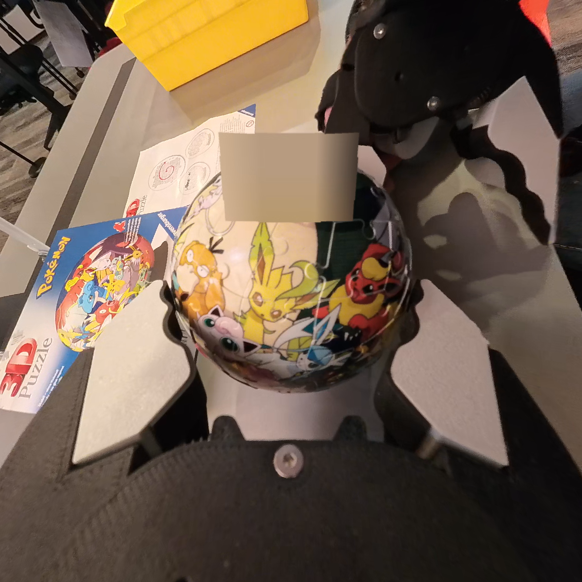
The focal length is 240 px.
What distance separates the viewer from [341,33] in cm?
32.4

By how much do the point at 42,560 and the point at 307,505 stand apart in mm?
45

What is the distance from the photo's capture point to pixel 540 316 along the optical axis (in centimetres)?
15.5

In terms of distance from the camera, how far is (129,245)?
24.1 cm

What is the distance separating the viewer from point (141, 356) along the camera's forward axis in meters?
0.076

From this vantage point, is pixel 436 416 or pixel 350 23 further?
pixel 350 23

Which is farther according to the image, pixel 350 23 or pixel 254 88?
pixel 254 88

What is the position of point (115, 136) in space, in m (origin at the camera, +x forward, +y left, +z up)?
(0.452, 0.326, 0.286)

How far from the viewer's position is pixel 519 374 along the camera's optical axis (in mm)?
149

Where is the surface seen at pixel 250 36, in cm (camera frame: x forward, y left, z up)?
(37.1, 6.2, 38.6)

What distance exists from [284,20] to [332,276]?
47.4 centimetres

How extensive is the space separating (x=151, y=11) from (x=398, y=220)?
48.5 cm

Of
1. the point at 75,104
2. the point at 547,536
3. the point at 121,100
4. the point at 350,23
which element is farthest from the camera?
the point at 75,104

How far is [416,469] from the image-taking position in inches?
1.87

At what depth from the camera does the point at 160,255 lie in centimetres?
22.3

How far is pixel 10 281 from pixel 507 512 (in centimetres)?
61.6

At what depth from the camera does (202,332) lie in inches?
3.98
